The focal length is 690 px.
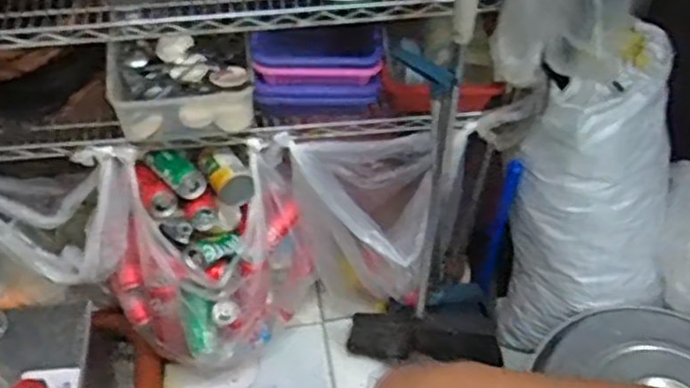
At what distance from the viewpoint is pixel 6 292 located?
1367mm

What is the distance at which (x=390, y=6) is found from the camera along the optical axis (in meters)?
1.095

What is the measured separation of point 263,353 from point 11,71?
2.561 ft

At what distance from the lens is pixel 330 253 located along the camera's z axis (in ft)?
4.724

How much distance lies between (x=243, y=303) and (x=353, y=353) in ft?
1.249

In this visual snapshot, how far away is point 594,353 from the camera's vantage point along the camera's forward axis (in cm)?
129.7

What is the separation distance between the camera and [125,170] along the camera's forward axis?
122.5 cm

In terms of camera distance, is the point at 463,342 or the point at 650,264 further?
the point at 463,342

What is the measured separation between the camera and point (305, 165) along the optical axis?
4.185 ft

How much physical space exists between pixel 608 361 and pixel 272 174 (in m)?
0.725

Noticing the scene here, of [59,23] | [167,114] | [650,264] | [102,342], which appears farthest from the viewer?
[102,342]

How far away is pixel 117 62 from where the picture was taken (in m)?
1.232

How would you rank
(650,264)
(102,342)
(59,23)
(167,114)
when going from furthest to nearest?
1. (102,342)
2. (650,264)
3. (167,114)
4. (59,23)

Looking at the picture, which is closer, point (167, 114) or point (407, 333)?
point (167, 114)

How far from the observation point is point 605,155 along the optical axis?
47.68 inches

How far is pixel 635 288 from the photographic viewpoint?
1.379 metres

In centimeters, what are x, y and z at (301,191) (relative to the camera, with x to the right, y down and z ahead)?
(-8.3, -0.4, 133.2)

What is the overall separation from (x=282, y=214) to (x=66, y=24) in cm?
50.7

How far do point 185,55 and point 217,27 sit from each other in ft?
0.621

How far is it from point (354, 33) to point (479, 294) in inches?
27.91

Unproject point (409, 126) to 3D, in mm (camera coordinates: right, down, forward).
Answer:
(116, -120, 1262)

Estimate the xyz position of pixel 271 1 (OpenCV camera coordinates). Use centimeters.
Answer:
(-11.4, -29.8, 109.5)

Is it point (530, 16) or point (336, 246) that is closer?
point (530, 16)
